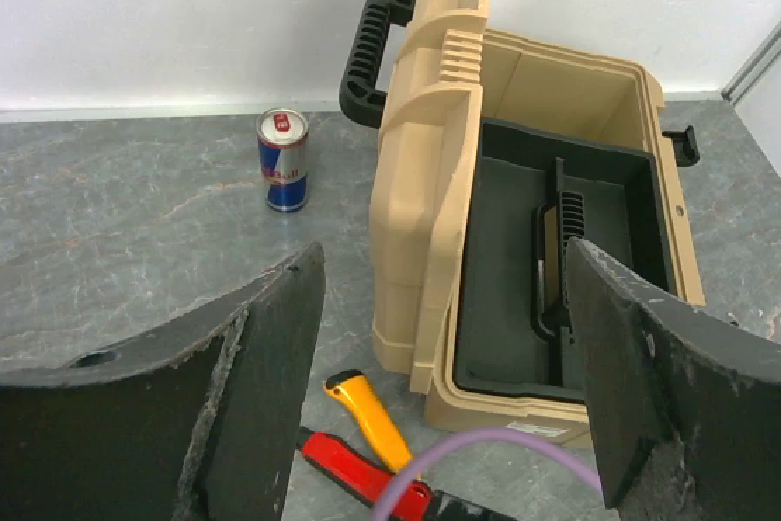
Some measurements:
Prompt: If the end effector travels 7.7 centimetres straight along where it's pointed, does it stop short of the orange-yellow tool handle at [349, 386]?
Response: Yep

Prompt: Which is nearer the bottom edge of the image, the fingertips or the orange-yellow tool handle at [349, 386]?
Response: The orange-yellow tool handle at [349, 386]

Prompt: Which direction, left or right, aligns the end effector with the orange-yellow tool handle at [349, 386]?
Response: Left

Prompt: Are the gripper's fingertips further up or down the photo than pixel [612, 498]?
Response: Up

